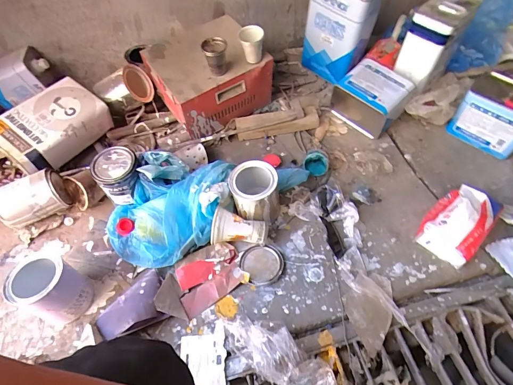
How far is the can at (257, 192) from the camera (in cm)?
74.7
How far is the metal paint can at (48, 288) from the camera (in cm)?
64.1
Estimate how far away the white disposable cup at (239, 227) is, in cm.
71.5
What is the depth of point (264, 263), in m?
0.70
